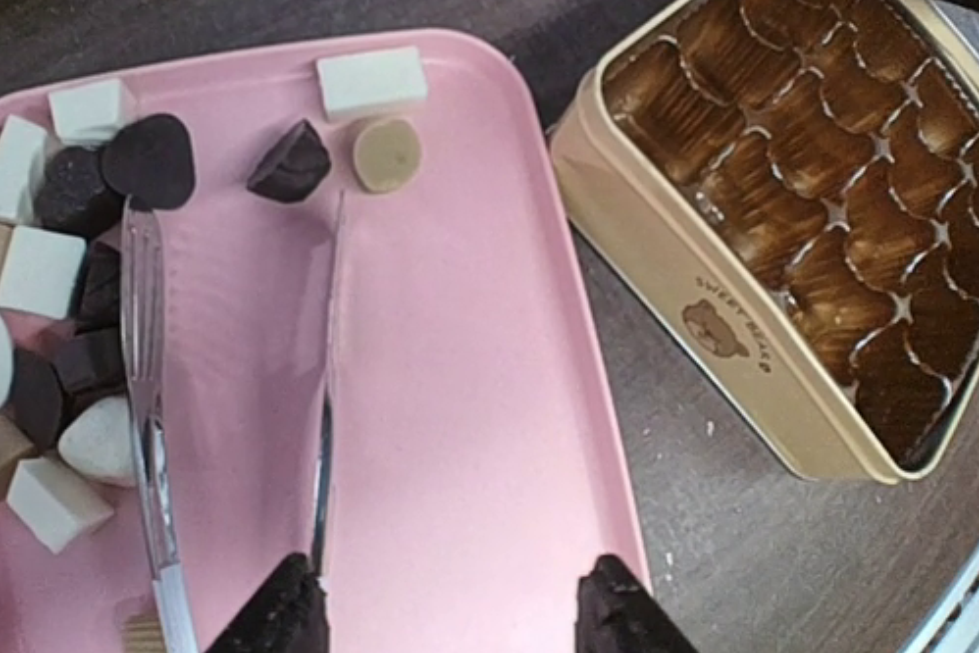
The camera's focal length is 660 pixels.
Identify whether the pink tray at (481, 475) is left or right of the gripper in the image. Right
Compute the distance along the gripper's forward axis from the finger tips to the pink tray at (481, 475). 3.7 in
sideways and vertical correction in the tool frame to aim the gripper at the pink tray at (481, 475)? 0.4 in to the right; 2.6 in down
